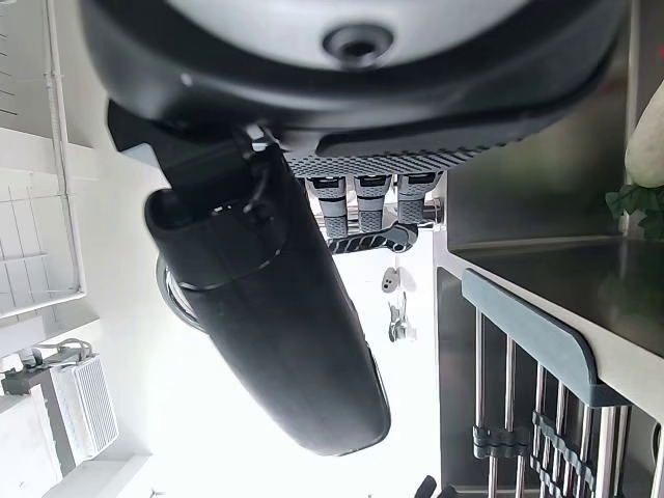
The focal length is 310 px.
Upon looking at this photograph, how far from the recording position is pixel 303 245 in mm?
64

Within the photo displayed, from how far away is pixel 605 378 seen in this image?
0.156 metres

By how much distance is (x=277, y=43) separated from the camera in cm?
4.4

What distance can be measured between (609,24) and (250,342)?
3.23 inches

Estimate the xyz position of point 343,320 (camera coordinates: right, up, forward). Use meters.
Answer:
(0.003, -0.014, 0.073)

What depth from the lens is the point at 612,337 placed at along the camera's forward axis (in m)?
0.150

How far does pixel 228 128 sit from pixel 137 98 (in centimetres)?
1.4

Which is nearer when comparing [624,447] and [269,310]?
[269,310]

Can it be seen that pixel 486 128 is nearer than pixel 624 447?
Yes

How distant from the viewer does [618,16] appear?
0.150 feet

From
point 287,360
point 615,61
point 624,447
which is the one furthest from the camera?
point 615,61

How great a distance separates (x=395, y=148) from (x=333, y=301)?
0.114 ft

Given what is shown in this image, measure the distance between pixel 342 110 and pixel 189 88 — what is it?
24mm

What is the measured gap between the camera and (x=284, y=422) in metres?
0.084

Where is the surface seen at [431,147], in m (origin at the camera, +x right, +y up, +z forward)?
(0.021, 0.023, 0.065)

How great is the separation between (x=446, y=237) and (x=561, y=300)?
209 millimetres

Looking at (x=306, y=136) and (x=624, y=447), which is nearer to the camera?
(x=306, y=136)

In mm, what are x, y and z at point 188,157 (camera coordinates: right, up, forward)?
(-24, 17, 53)

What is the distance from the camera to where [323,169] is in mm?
81

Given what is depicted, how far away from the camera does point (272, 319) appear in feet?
0.214

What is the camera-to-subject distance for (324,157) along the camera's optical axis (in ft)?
0.227

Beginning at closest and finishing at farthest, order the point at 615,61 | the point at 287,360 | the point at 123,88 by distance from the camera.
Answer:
the point at 123,88 → the point at 287,360 → the point at 615,61
